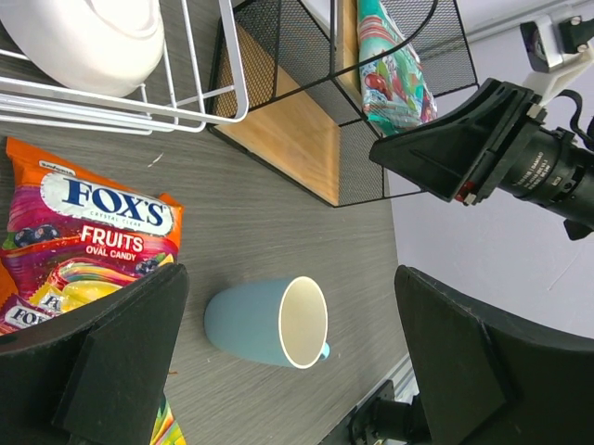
Query: How big is the gap between the gripper tips and the blue mug? No need to be exact.
Result: 173 millimetres
Query: How big is the gap between the gripper tips and the orange-red candy bag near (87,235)? No need to be exact.
Result: 167 millimetres
